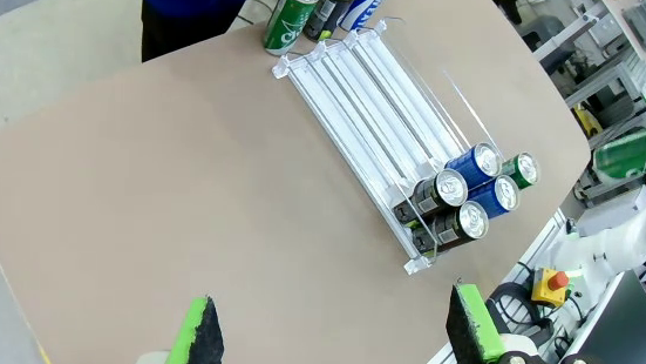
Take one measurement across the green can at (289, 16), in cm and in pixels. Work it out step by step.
Actual size ≈ 5.0 cm
Endpoints: (274, 9), (305, 24)
Apparent size = sqrt((305 - 274)^2 + (24 - 9)^2) = 34 px
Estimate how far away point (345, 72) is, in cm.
69.4
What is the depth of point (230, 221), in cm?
54.8
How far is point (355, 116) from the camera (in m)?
0.670
